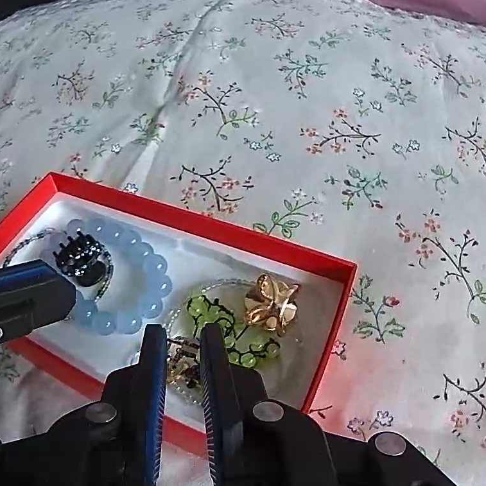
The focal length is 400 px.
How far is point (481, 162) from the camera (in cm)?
23.5
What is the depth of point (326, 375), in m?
0.181
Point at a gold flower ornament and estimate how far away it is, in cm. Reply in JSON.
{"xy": [273, 301], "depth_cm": 16.1}
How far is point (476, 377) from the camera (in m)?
0.155
